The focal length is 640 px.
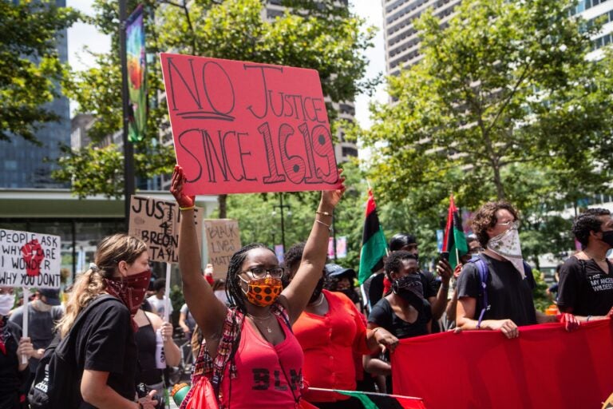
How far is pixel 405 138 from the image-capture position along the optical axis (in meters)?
22.9

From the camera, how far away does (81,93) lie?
18469mm

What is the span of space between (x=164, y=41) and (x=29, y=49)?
5.01m

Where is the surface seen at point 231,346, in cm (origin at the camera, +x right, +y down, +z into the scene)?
(-35, 66, 295)

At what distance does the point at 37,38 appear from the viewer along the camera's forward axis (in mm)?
14117

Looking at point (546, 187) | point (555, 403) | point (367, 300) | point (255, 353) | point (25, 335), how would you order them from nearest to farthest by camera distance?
point (255, 353), point (555, 403), point (25, 335), point (367, 300), point (546, 187)

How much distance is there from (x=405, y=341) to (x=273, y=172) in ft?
5.56

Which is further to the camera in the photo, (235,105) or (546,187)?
(546,187)

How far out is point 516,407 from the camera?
14.6ft

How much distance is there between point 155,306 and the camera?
10.7 m

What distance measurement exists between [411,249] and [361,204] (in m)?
41.3

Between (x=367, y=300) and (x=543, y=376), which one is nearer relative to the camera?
(x=543, y=376)

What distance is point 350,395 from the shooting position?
147 inches

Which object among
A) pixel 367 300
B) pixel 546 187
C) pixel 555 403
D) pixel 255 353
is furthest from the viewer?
pixel 546 187

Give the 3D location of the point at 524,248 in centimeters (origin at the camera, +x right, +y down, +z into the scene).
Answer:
(1457, 291, 4256)

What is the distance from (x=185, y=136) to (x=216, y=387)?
1.32 metres

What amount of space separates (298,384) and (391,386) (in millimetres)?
2312

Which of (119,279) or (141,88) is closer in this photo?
(119,279)

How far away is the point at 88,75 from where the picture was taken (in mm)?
18234

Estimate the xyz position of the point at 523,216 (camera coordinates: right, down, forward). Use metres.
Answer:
(14.85, 0.85, 43.53)

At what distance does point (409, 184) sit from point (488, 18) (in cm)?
640

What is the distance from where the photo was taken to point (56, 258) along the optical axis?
21.9 ft

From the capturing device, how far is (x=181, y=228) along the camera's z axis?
117 inches
